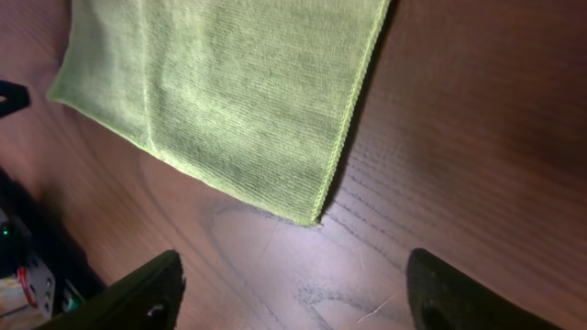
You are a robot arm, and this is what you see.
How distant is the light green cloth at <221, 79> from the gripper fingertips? approximately 5.8 inches
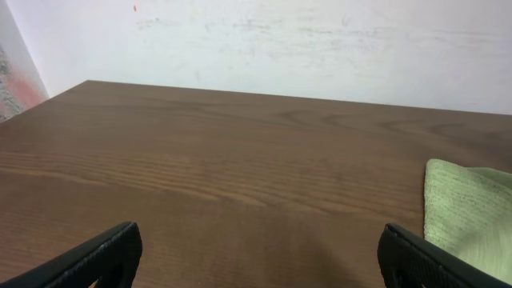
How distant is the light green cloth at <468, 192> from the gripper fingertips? approximately 15.1 inches
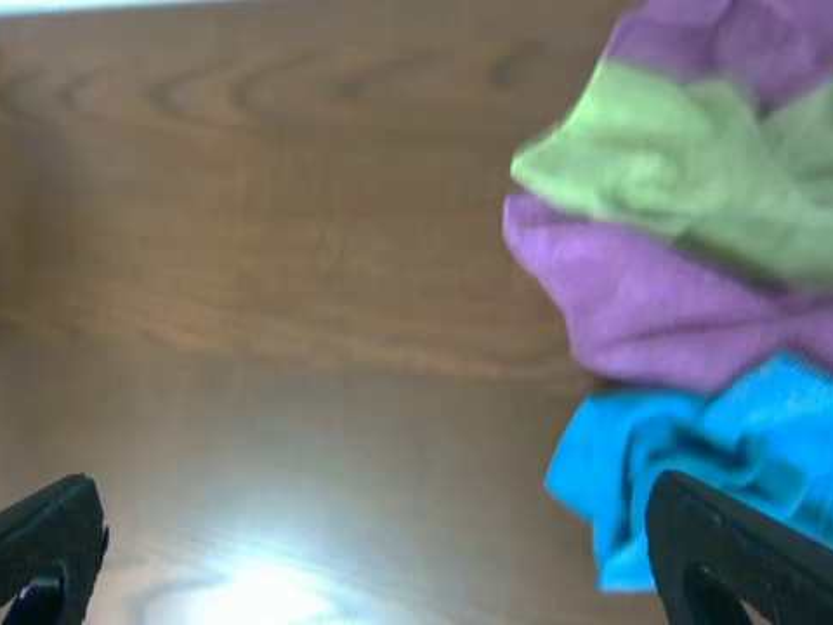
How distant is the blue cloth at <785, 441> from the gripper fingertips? approximately 14.1 inches
